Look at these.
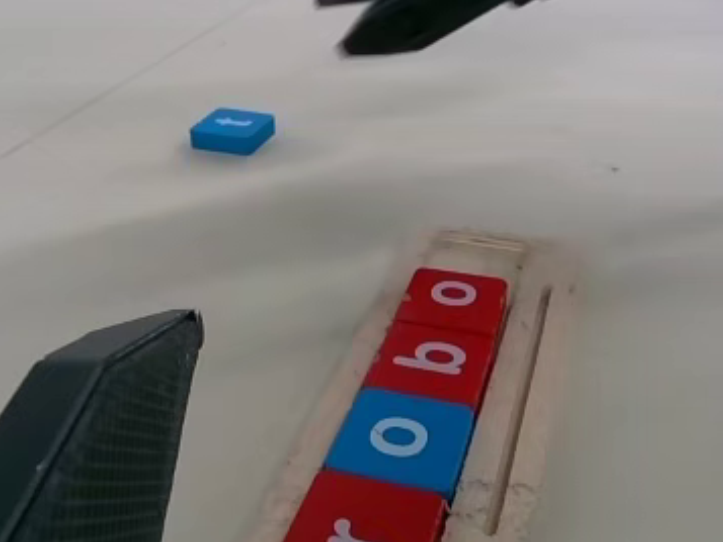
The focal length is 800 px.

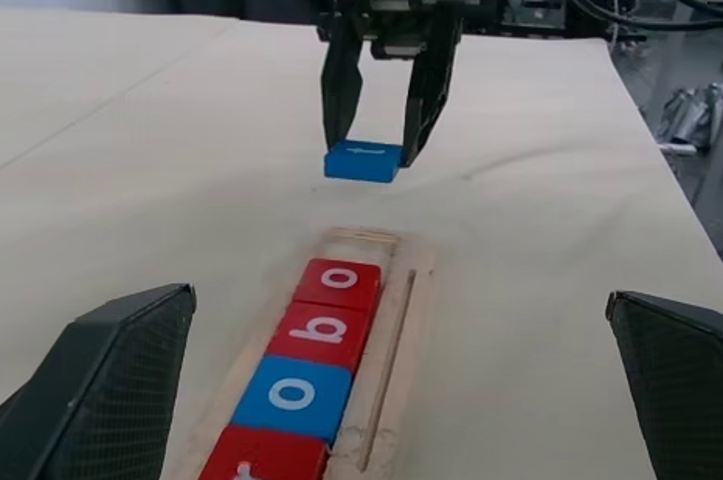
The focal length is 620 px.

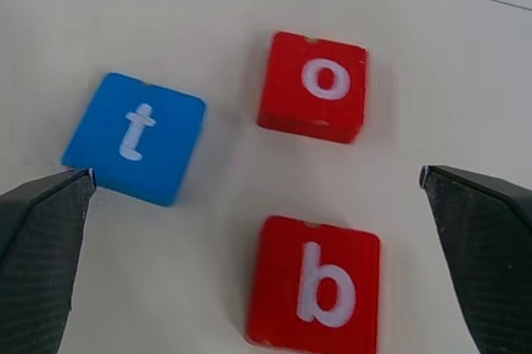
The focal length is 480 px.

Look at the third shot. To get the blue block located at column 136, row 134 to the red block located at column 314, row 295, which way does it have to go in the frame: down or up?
down
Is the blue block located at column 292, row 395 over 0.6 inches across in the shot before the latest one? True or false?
true
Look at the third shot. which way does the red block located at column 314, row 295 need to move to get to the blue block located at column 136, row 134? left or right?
left
